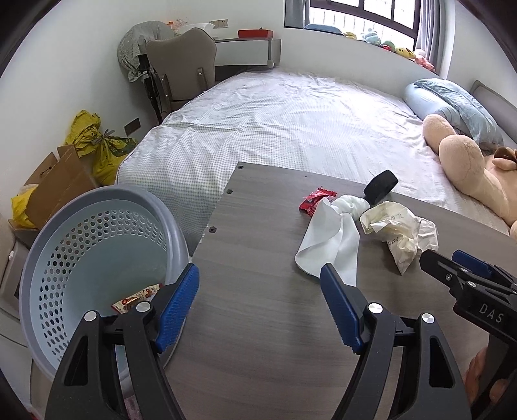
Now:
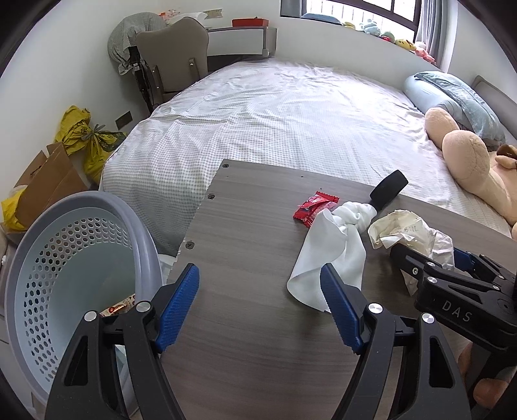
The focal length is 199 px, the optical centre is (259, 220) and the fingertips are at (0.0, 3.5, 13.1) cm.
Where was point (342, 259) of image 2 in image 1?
[339, 239]
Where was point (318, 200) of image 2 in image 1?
[319, 193]
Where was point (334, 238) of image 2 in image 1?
[332, 219]
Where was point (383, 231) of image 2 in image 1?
[373, 219]
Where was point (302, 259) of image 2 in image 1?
[306, 240]
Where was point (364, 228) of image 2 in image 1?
[357, 216]
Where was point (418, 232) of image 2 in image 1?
[403, 218]
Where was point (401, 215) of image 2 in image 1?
[388, 205]
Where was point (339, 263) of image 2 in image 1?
[336, 241]
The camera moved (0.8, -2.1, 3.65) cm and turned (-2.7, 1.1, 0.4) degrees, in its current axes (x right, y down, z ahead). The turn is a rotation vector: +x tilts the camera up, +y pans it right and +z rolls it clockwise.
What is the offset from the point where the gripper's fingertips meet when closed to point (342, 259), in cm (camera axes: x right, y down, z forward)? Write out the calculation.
Same point in image 1: (339, 239)
Lens distortion: too large to triangulate
Depth ~ 14.4 cm
Right of the camera ~ 6.5 cm
Down from the camera ~ 3.1 cm
From the fingertips = (right, down, depth) - fingertips = (6.5, 3.1, 14.4) - (0.0, 3.5, 13.1) = (6.5, -0.4, 1.3) cm
Is that point where the fingertips would close? no
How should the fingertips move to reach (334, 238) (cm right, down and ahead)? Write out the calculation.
Same point in image 1: (332, 219)
Lens distortion: small
Without the rotation = (332, 219) rotated by (2.7, -1.1, -0.4) degrees = (328, 209)
Shift in y = 209 - 238 = -29 px
Pixels from centre = 209 - 220 = -11 px
Depth = (focal length * move down - pixels from centre * move ahead) / shift = (199 * (-2.1) - (-11) * 3.65) / (-29) = (-417.9 - (-40.15)) / (-29) = -377.75 / (-29) = 13.0 cm
Right of the camera ~ 5.2 cm
Down from the camera ~ 1.2 cm
From the fingertips = (right, down, depth) - fingertips = (5.2, 1.2, 13.0) - (0.0, 3.5, 13.1) = (5.2, -2.3, -0.1) cm
Is that point where the fingertips would close? no
